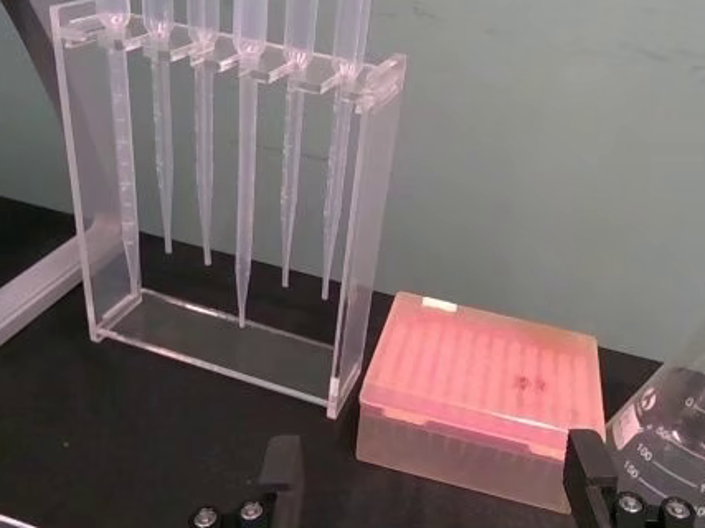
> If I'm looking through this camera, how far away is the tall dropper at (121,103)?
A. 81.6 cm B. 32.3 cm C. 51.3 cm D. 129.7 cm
B
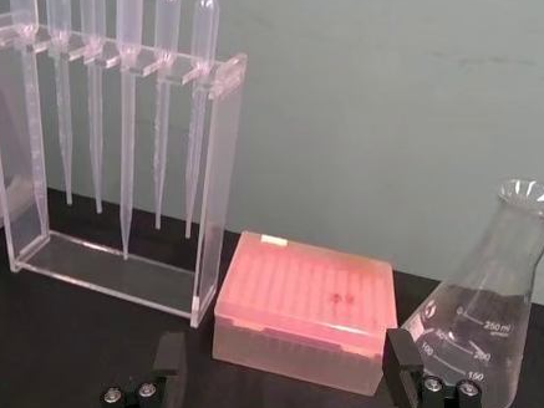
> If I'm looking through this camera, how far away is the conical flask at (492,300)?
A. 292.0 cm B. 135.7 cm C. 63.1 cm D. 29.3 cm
D
